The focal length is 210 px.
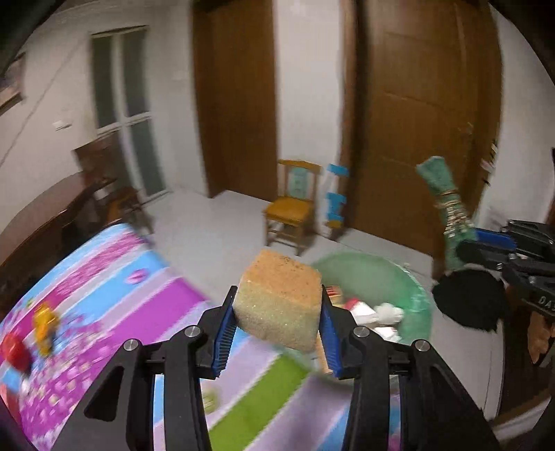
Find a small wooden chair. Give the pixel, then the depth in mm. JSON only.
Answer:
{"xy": [291, 207], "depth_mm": 1306}

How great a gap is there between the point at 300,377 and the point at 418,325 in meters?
0.202

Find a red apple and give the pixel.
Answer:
[13, 350]

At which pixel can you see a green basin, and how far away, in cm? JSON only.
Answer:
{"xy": [412, 295], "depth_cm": 29.3}

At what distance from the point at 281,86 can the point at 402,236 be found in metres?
1.298

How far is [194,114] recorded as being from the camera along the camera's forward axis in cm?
157.8

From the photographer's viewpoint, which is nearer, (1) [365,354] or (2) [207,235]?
(1) [365,354]

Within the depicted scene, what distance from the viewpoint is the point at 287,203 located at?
1349 mm

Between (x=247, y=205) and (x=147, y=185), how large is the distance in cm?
121.3

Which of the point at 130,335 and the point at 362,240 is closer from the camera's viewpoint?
the point at 130,335

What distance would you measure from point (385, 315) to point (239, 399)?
279 millimetres

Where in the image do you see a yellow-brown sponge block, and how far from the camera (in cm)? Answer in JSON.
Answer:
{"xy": [279, 305], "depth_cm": 8.8}

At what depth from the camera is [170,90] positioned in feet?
5.152

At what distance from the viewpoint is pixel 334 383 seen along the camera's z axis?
0.194m

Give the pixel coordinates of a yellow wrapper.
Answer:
[43,328]

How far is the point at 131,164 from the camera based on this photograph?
1.766 meters

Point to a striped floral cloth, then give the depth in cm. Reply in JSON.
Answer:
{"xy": [114, 288], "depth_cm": 30.0}

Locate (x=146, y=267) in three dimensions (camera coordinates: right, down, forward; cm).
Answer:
(-24.8, 5.9, 34.6)

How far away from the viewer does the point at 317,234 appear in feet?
4.991

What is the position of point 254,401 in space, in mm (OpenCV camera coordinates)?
(-25, 181, 180)

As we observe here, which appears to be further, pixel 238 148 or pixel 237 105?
pixel 238 148

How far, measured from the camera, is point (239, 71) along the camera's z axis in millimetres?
1313

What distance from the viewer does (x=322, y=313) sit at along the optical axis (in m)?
0.091
